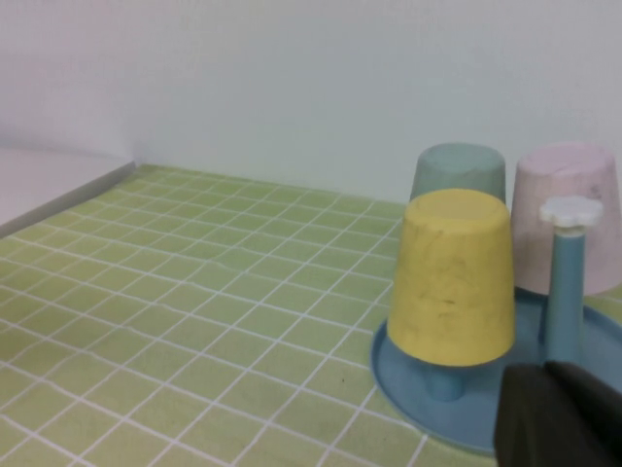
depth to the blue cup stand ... 0.383 m
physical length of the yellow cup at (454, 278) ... 0.102 m
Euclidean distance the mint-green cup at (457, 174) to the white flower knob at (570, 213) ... 0.084 m
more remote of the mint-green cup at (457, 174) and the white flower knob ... the mint-green cup
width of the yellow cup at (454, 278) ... 0.066 m
